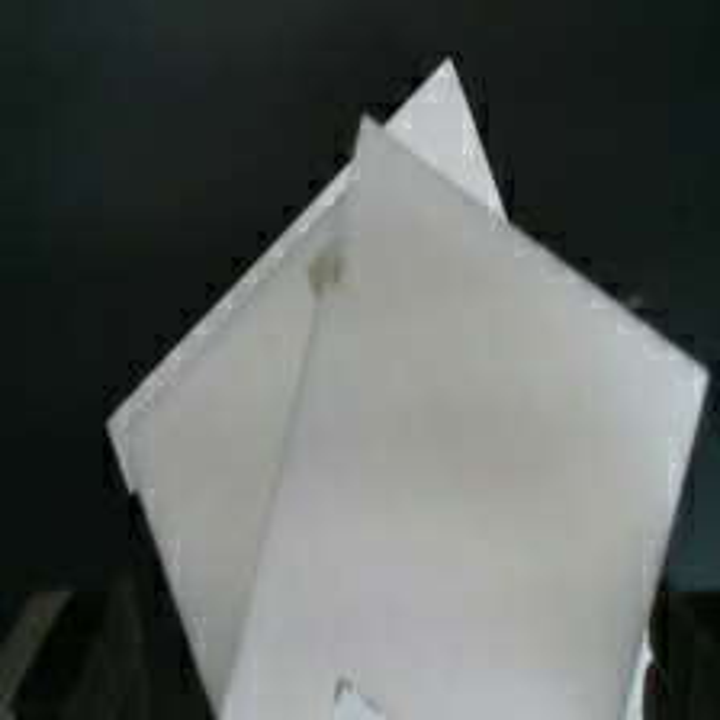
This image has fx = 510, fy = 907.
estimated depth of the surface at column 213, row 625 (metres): 0.11
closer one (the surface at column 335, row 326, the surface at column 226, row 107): surface at column 335, row 326
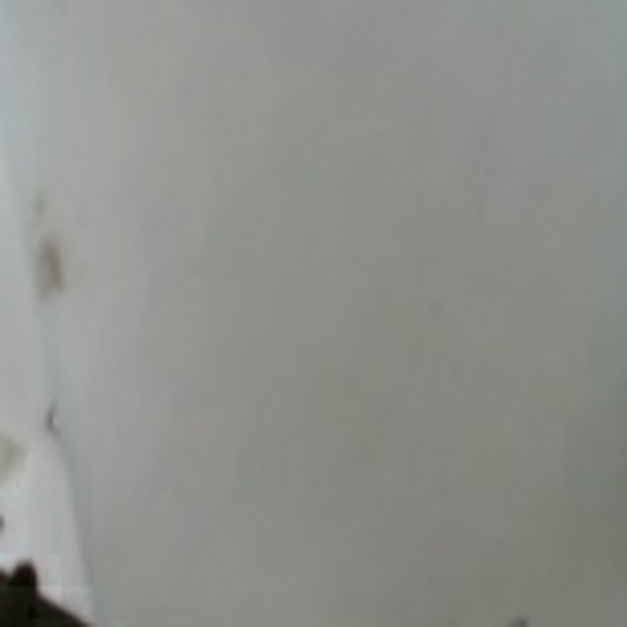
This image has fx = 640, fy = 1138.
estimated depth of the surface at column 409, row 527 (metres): 0.06
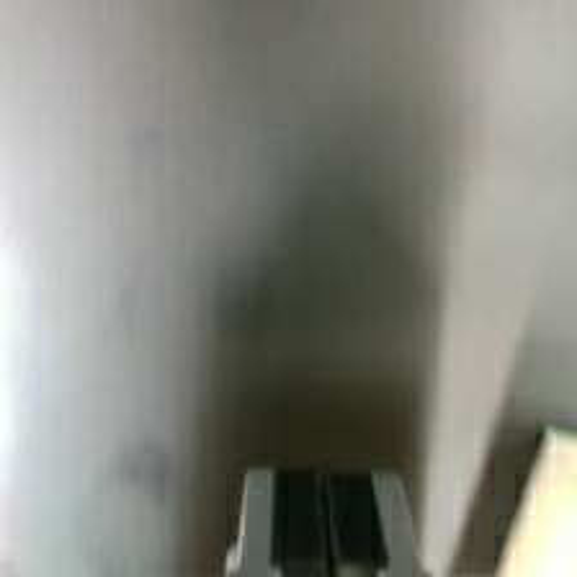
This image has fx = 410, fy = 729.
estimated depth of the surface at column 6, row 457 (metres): 0.12
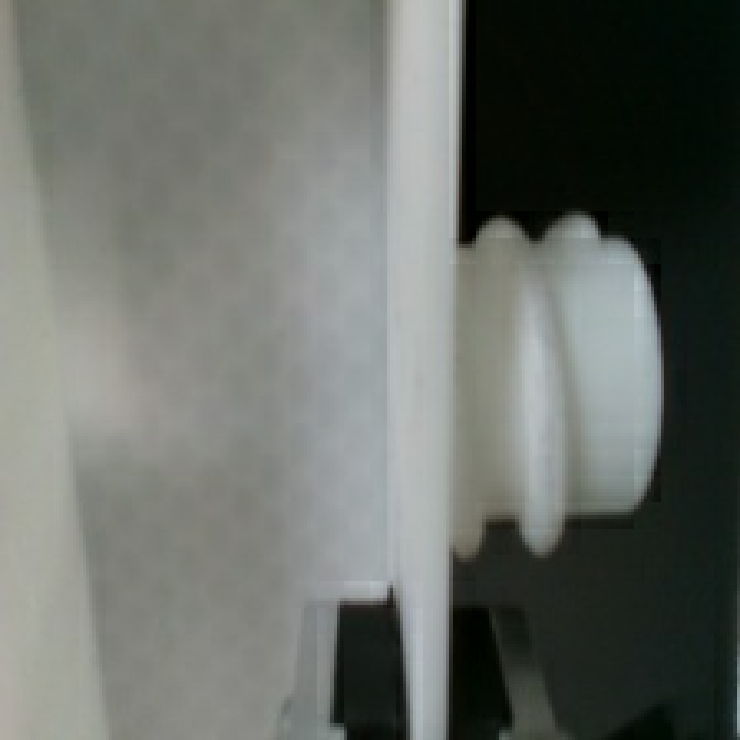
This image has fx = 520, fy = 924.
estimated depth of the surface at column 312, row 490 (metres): 0.10
